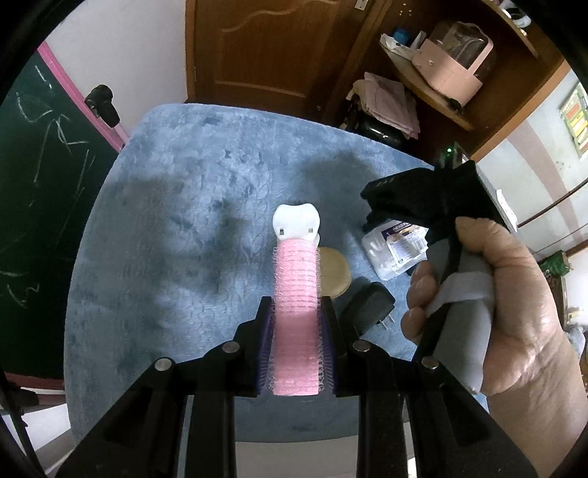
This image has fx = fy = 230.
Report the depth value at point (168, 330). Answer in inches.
7.0 inches
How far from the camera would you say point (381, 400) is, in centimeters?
4.9 centimeters
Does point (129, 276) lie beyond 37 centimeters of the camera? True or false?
false
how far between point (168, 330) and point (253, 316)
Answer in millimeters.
84 millimeters
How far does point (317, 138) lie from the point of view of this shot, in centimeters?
30.1 centimeters
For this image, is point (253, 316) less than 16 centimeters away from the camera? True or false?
false
